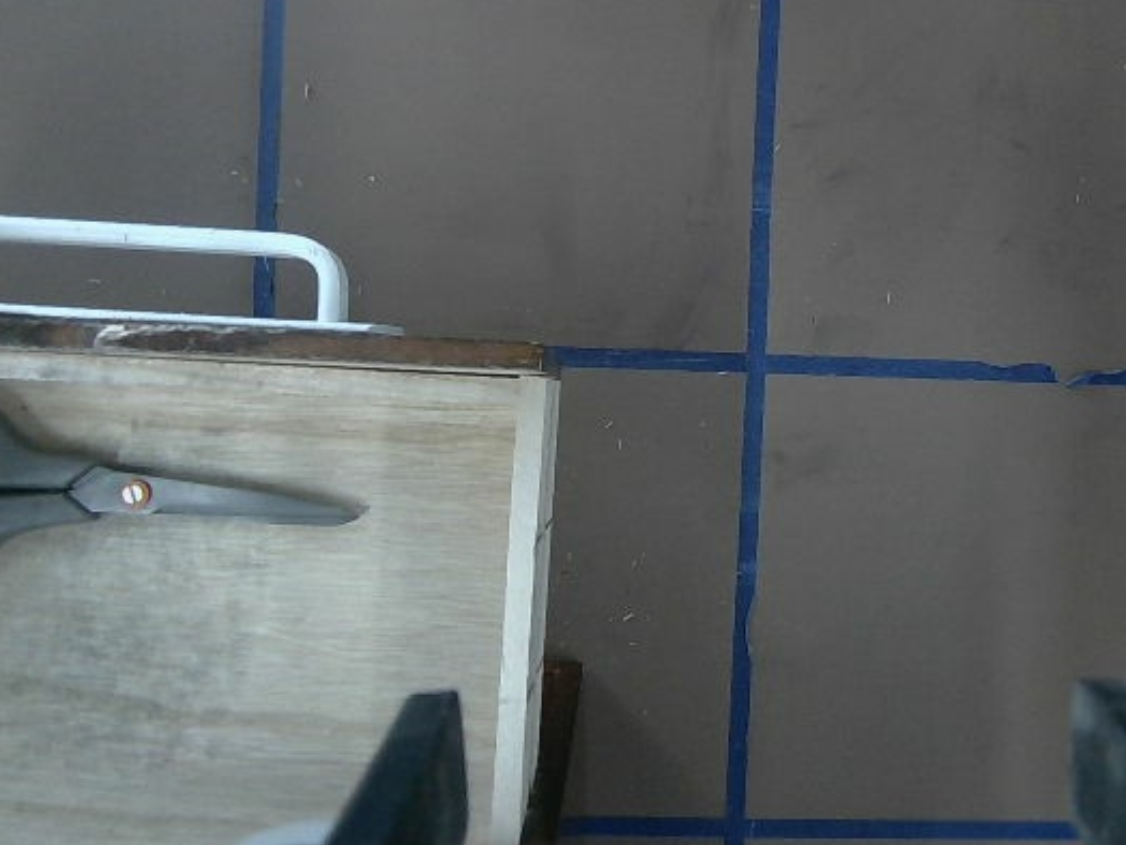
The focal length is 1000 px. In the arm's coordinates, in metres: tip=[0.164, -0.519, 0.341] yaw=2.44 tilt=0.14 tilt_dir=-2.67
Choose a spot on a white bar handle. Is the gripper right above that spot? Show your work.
White bar handle: pixel (9, 228)
Where the gripper would land: (679, 481)
Gap right in the picture ≈ -0.234 m
Gap up in the picture ≈ 0.108 m
Picture right, in the arm's axes = (cos(yaw), sin(yaw)) = (cos(2.44), sin(2.44)) = (-0.764, 0.645)
Picture up, in the arm's axes = (-sin(yaw), cos(yaw)) = (-0.645, -0.764)
Move = gap right * picture right + gap up * picture up = -0.234 * (-0.764, 0.645) + 0.108 * (-0.645, -0.764) = (0.109, -0.233) m
Goal = tip + move = (0.164, -0.519) + (0.109, -0.233) = (0.273, -0.752) m
Length of the move = sqrt(0.109^2 + (-0.233)^2) = 0.257 m
Lined up (within 0.02 m)? 0.257 >= 0.02, so no
